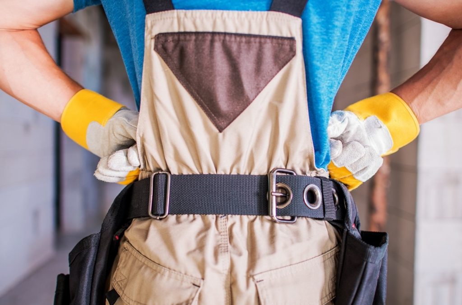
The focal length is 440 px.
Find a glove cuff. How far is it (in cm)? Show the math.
Position in the image: (390, 117)
Edge pixels: (362, 99), (417, 135)
Span in pixels = sqrt((417 - 362)^2 + (135 - 99)^2) = 66 px
True span ≈ 10.8 cm
Distance = focal length * true span / span in pixels = 440 * 10.8 / 66 = 72.0 cm
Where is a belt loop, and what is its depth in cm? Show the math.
Position in the image: (166, 195)
Edge pixels: (158, 220), (161, 171)
Span in pixels = sqrt((161 - 158)^2 + (220 - 171)^2) = 49 px
True span ≈ 6.8 cm
Distance = focal length * true span / span in pixels = 440 * 6.8 / 49 = 61.1 cm
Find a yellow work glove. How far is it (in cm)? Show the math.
Position in the image: (368, 136)
Edge pixels: (329, 173), (404, 101)
Span in pixels = sqrt((404 - 329)^2 + (173 - 101)^2) = 104 px
True span ≈ 17.0 cm
Distance = focal length * true span / span in pixels = 440 * 17.0 / 104 = 71.9 cm
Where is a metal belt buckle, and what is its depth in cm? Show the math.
Position in the image: (276, 194)
Edge pixels: (274, 168), (279, 222)
Span in pixels = sqrt((279 - 274)^2 + (222 - 168)^2) = 54 px
True span ≈ 7.5 cm
Distance = focal length * true span / span in pixels = 440 * 7.5 / 54 = 61.1 cm
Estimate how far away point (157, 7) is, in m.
0.602
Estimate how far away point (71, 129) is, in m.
0.745
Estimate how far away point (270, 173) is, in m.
0.622
